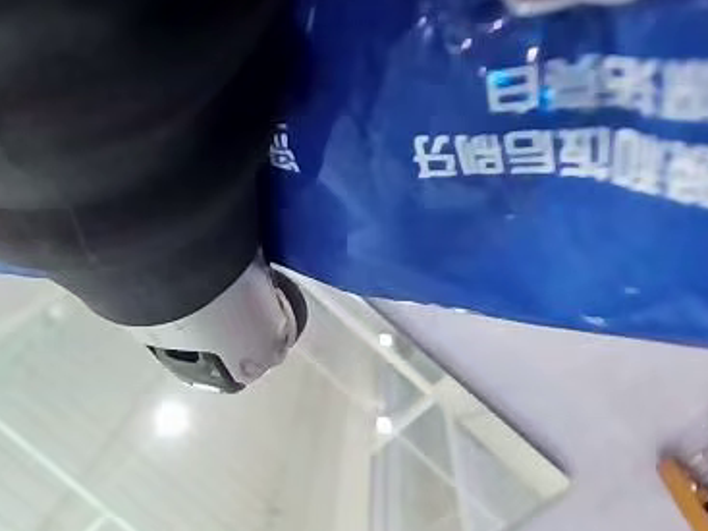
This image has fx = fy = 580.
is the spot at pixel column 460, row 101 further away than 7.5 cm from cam no
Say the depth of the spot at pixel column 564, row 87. 5.6 cm
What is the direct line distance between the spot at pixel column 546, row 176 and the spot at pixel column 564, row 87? 1.0 cm
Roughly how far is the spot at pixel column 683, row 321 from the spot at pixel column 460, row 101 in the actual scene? 3.4 cm
